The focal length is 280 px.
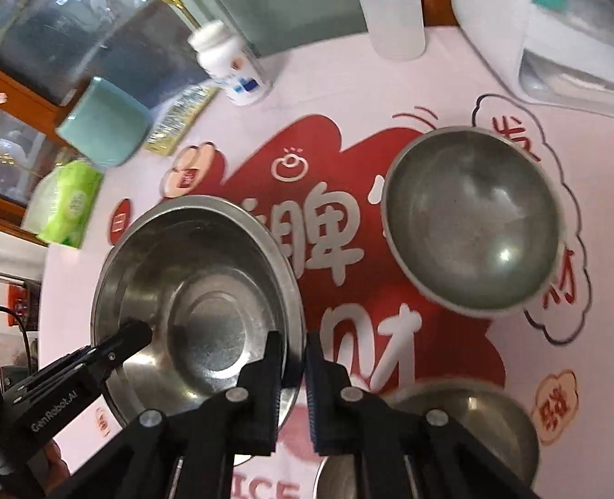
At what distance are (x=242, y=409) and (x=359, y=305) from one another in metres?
0.129

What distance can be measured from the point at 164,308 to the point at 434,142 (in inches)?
7.96

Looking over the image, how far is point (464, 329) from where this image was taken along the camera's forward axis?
16.0 cm

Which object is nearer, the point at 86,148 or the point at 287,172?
the point at 287,172

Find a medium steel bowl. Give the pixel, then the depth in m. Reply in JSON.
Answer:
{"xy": [474, 217], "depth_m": 0.148}

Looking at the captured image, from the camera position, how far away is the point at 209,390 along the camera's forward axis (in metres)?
0.155

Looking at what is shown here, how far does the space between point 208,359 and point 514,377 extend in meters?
0.209

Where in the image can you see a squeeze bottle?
[391,2]

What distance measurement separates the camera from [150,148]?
0.319 meters

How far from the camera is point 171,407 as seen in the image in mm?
147

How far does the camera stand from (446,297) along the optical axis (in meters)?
0.125

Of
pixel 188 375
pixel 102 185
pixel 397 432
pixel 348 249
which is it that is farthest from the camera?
pixel 102 185

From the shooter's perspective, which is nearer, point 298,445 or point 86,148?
point 298,445

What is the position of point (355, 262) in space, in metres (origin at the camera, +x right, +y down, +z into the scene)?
(0.035, 0.009, 0.197)

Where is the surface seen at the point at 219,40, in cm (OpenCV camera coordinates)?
(-7.8, -19.9, 20.0)

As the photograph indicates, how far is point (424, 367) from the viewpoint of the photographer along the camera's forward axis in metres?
0.162

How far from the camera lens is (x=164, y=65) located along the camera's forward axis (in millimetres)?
322

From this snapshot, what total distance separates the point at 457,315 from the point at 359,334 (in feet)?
0.228

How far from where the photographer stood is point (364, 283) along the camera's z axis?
19.1 cm
